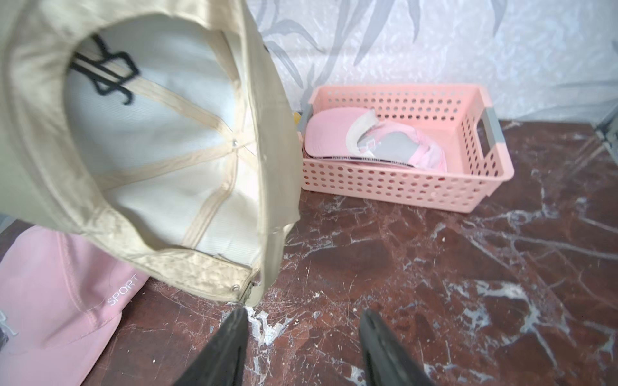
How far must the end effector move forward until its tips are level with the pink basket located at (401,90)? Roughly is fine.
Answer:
Still 39cm.
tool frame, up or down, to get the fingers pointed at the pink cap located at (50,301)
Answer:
In the end effector's frame, the vertical direction toward the pink cap located at (50,301) is down.
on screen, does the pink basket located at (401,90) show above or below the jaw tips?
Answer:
In the photo, the pink basket located at (401,90) is above the jaw tips.
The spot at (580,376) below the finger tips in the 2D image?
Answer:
Yes.
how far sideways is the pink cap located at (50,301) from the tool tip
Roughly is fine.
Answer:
For the pink cap located at (50,301): 30cm to the left.
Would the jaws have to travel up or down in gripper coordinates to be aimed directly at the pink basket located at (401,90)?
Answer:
In the gripper's own frame, the vertical direction toward the pink basket located at (401,90) is up.
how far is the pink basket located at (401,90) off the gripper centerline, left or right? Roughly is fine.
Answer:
Around 19cm to the right.
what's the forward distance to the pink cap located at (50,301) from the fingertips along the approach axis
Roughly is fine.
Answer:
11cm or so.
